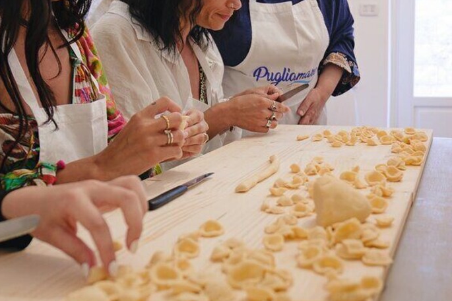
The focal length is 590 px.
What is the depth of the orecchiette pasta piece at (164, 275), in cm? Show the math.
Edges: (149, 274), (180, 274)
Actual size across the view ≈ 3.4 cm
Size in pixels = 180 - 149 = 31 px
Distance = focal length × actual size / size in pixels = 590 × 3.4 / 31 = 64.7 cm
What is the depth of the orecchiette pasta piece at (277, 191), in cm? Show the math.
Edges: (269, 191), (286, 191)
Actual size across the view ≈ 2.8 cm
Size in pixels = 286 - 269 = 17 px
Distance = focal length × actual size / size in pixels = 590 × 2.8 / 17 = 97.2 cm
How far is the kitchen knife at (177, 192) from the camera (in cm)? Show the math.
Edges: (148, 206), (213, 173)
Actual size across the view ≈ 12.4 cm
Size in pixels = √((213 - 148)² + (206 - 173)²) = 73 px
Distance = focal length × actual size / size in pixels = 590 × 12.4 / 73 = 100.2 cm
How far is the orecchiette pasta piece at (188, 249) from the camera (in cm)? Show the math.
Edges: (173, 250), (199, 250)
Actual size across the view ≈ 3.3 cm
Size in pixels = 199 - 173 = 26 px
Distance = focal length × actual size / size in pixels = 590 × 3.3 / 26 = 74.9 cm
